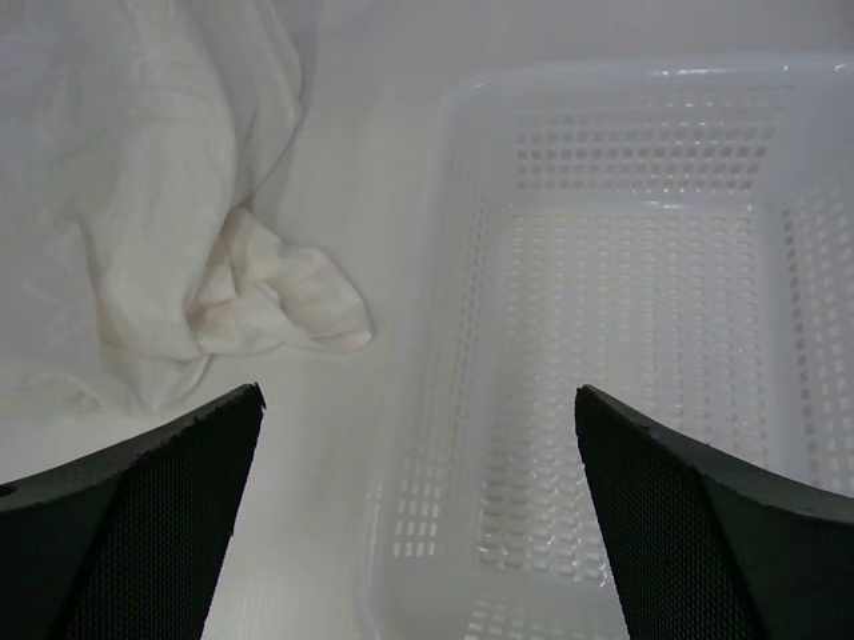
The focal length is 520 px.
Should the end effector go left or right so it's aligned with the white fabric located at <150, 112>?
Left
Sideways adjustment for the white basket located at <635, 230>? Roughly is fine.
Right: 159 millimetres
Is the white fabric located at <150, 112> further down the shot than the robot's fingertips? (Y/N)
N
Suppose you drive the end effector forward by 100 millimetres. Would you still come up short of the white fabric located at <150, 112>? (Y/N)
Y
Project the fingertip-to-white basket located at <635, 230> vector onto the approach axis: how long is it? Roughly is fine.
About 221 millimetres
